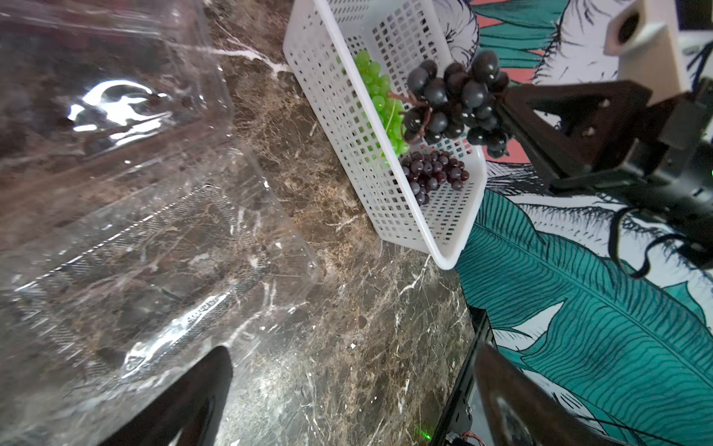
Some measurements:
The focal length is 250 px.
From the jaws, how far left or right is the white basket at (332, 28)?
Left by 1.5cm
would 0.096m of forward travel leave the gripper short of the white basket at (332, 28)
Yes
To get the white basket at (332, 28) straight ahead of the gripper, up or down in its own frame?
Up
